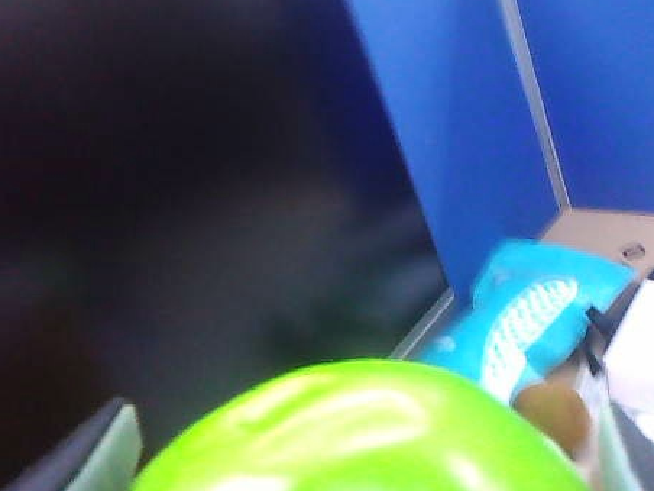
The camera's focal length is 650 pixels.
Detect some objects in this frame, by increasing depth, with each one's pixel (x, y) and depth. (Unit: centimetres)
- brown round object: [554, 407], 49.5 cm
- blue plastic packet: [531, 300], 63.4 cm

